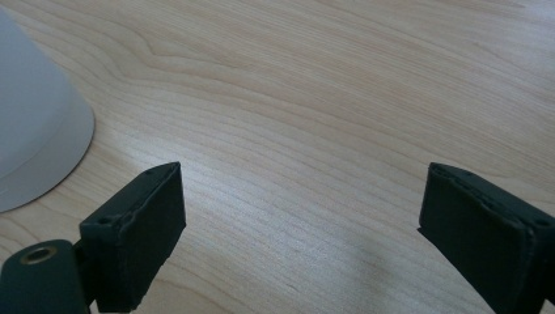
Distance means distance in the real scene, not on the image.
Measured point to point, the spot at pixel 456,182 and the spot at pixel 388,105 are 95 millimetres apart.
Measured point to point, the spot at pixel 433,234 and the spot at pixel 299,131 are 87 millimetres apart.
Measured point to point, the spot at pixel 207,105 and the spot at pixel 60,178 are 84 millimetres apart.
In this image, the depth of the spot at pixel 60,178 is roughly 145 millimetres.
Between the spot at pixel 388,105 and the spot at pixel 456,182, the greater distance from the camera belongs to the spot at pixel 388,105.
The spot at pixel 443,24 has a depth from the camera of 198 millimetres.
In the comparison between the spot at pixel 207,105 and the spot at pixel 433,234, the closer to the camera is the spot at pixel 433,234.
